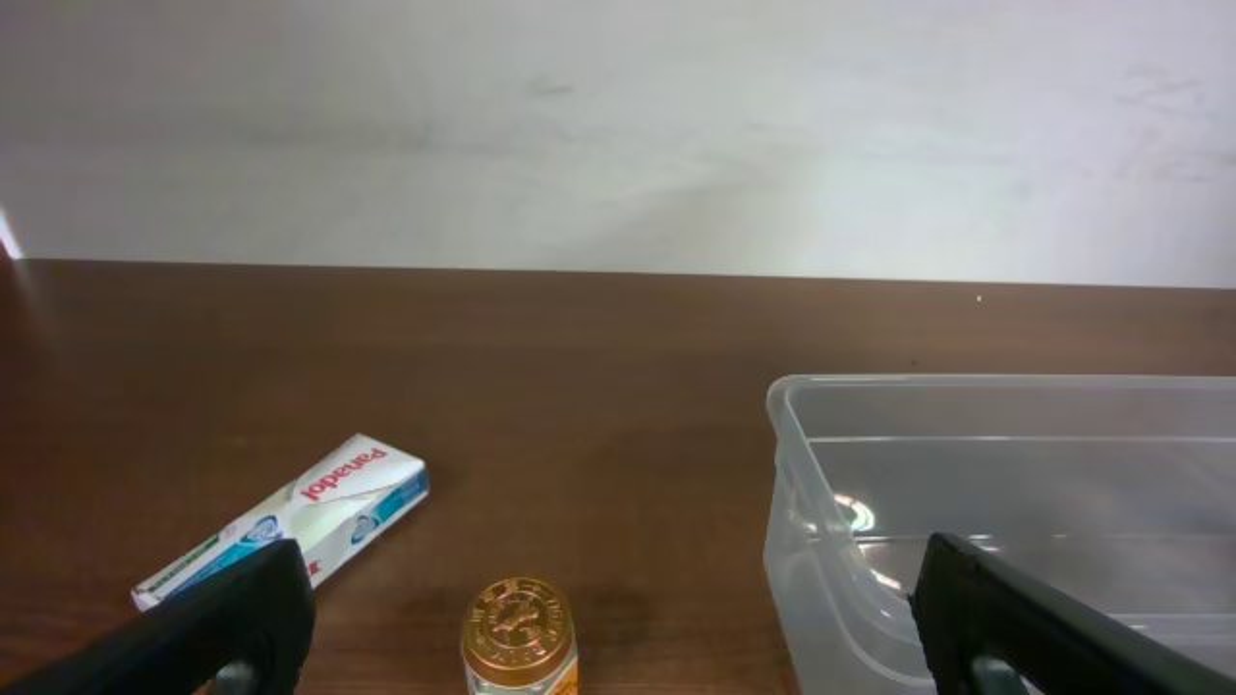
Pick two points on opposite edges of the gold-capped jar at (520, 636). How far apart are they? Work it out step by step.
True size ≈ 4.0 cm
Edge pixels: (462, 636), (574, 636)
Size in pixels = 574 − 462 = 112 px
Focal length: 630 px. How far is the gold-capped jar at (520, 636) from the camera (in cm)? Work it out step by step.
Depth = focal length × true size ÷ size in pixels = 630 × 4.0 ÷ 112 = 22.5 cm
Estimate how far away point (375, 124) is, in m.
0.57
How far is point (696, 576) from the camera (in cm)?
31.0
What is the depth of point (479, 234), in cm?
62.6
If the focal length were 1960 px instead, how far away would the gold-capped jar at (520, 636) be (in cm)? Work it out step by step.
Depth = focal length × true size ÷ size in pixels = 1960 × 4.0 ÷ 112 = 70.0 cm
